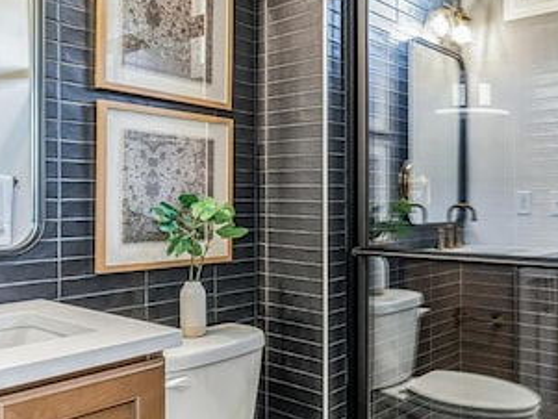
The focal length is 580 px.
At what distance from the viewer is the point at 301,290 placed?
73.6 inches

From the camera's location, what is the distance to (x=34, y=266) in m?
1.50

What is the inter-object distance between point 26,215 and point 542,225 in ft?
4.59

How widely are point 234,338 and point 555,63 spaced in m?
1.24

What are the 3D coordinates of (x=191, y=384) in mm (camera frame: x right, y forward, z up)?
(-215, 1498, -444)

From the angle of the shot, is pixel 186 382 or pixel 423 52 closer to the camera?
pixel 186 382

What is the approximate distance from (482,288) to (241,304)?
82 centimetres

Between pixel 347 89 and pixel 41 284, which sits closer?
pixel 41 284

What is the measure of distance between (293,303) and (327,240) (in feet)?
0.80

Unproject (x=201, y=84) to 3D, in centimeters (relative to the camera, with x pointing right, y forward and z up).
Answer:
(-23, 182, 38)

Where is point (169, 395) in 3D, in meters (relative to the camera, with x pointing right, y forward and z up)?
(-0.26, 1.46, -0.46)

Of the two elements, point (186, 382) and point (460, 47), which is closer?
point (186, 382)

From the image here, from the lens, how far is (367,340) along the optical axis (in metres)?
1.87

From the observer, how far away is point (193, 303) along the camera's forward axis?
1.64 metres

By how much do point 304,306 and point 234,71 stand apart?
0.80m

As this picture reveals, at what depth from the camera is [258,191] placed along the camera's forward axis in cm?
199

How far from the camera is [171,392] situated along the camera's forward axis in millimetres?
1461

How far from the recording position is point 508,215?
1.83 metres

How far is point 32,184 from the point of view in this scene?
4.89ft

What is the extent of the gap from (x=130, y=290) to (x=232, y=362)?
0.35 meters

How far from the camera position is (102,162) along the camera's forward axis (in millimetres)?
1602
